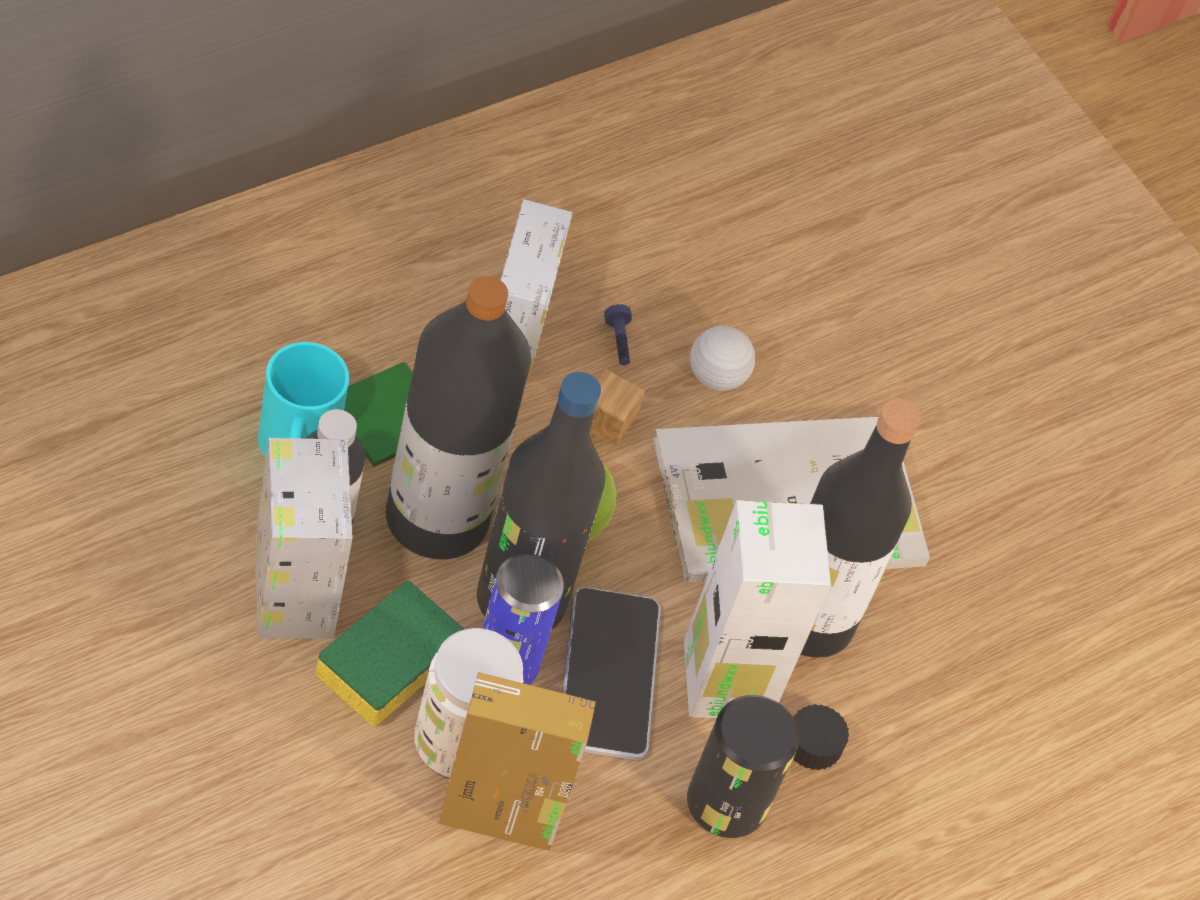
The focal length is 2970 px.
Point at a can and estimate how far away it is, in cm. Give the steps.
Position in the image: (525, 607)
Edge pixels: (488, 606), (552, 625)
Apparent size = sqrt((552 - 488)^2 + (625 - 606)^2) = 67 px
Actual size ≈ 5.2 cm
Depth = focal length * actual size / apparent size = 2970 * 5.2 / 67 = 230.5 cm
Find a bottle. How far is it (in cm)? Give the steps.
Position in the image: (458, 424)
Edge pixels: (406, 403), (513, 430)
Apparent size = sqrt((513 - 406)^2 + (430 - 403)^2) = 110 px
Actual size ≈ 8.6 cm
Depth = focal length * actual size / apparent size = 2970 * 8.6 / 110 = 232.2 cm
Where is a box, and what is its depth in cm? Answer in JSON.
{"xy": [534, 266], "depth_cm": 252.0}
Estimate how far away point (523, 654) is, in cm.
234.3
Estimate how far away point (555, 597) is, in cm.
229.7
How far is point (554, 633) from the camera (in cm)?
243.4
